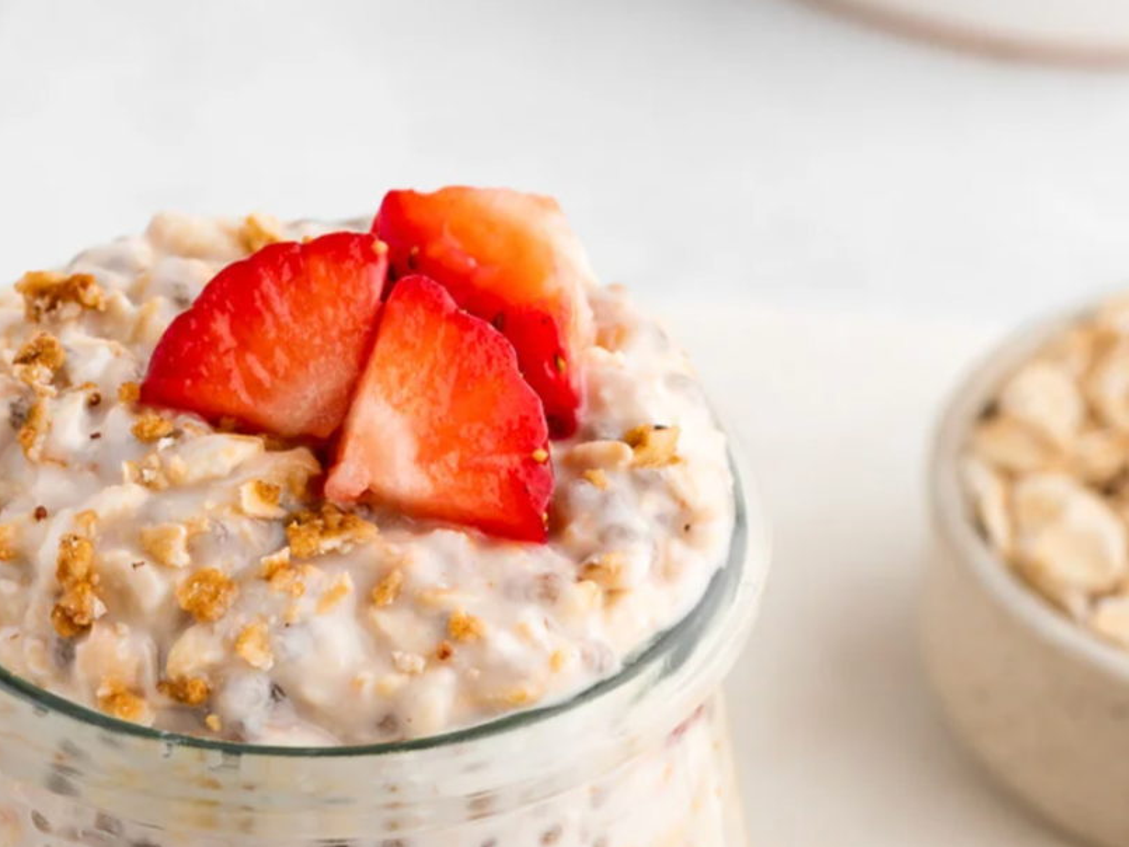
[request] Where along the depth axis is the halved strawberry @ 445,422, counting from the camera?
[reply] 9.5 inches.
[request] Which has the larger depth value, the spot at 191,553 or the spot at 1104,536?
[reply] The spot at 1104,536.
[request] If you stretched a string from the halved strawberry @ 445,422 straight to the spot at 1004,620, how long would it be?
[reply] 5.3 inches.
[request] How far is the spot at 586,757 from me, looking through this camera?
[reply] 9.4 inches.
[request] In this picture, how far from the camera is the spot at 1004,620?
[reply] 14.2 inches.
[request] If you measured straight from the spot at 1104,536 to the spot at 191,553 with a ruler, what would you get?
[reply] 6.0 inches.
